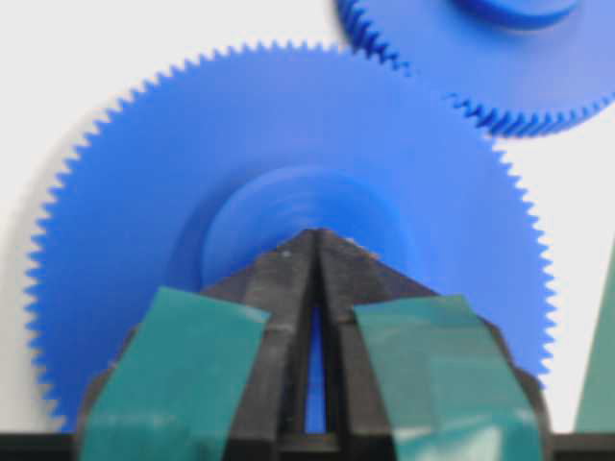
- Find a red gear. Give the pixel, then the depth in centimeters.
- not found
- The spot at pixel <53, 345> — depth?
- ~15.5 centimeters
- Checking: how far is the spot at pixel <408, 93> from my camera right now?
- ~16.9 centimeters
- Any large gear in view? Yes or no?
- yes
